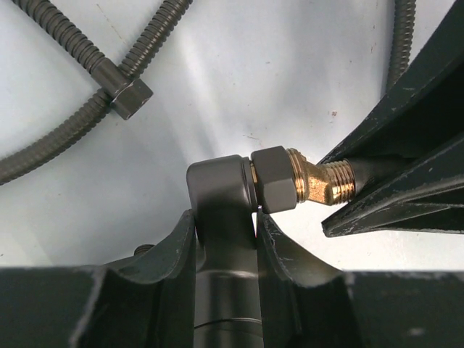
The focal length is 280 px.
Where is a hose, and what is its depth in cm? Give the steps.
Location: (402, 50)
Edges: (392, 44), (410, 46)
Size in pixels = √((410 − 392)² + (46 − 44)²) = 18 px
Actual size ≈ 1.4 cm
Distance from the camera = focal length × actual size / size in pixels = 280 × 1.4 / 18 = 21.8 cm
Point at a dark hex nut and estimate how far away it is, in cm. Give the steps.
Location: (276, 188)
Edges: (269, 147), (279, 211)
Size in pixels = √((279 − 269)² + (211 − 147)²) = 65 px
Actual size ≈ 2.9 cm
Distance from the camera = focal length × actual size / size in pixels = 280 × 2.9 / 65 = 12.5 cm
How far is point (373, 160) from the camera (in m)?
0.133
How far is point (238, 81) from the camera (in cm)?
20.1
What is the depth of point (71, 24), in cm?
15.1
